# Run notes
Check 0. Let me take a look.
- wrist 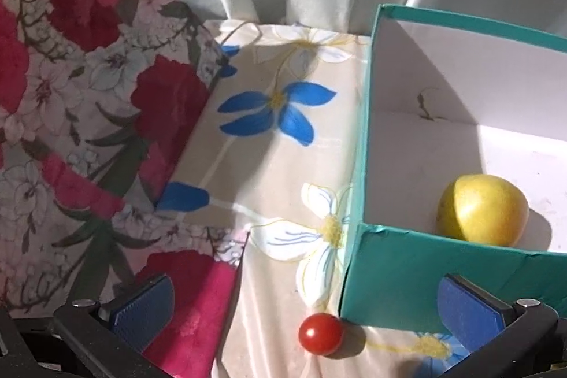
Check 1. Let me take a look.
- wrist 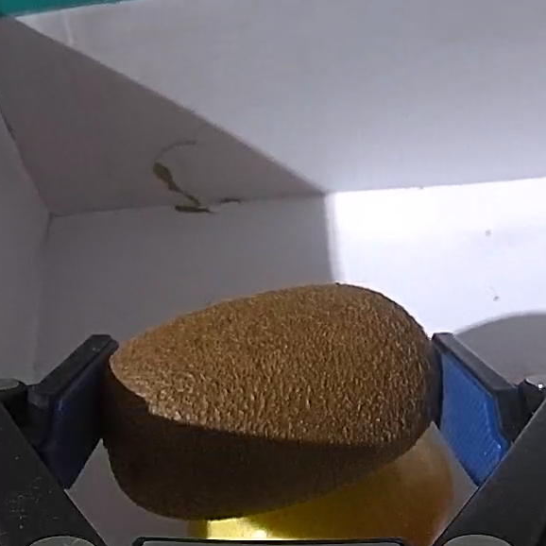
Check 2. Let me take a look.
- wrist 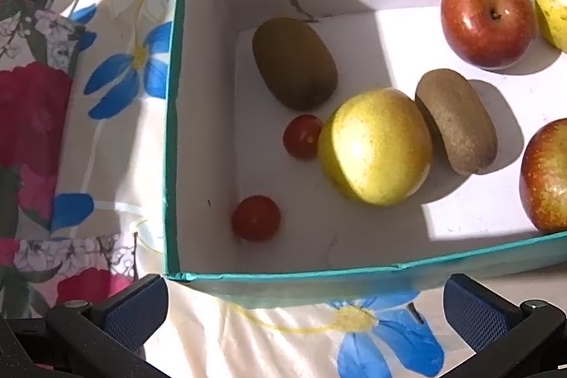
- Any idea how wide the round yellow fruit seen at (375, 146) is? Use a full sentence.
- A gripper closing on the round yellow fruit seen at (375, 146) needs an opening of about 6 centimetres.
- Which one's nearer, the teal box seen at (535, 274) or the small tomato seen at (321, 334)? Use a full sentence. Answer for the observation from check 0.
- Of the teal box seen at (535, 274) and the small tomato seen at (321, 334), the one in front from the camera's view is the teal box.
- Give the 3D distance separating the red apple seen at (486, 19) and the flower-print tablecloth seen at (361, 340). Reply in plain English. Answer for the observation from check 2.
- Straight-line distance, the red apple seen at (486, 19) to the flower-print tablecloth seen at (361, 340): 21 centimetres.
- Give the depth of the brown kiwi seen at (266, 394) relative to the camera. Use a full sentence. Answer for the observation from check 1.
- The photo places the brown kiwi seen at (266, 394) at a depth of 11 centimetres.
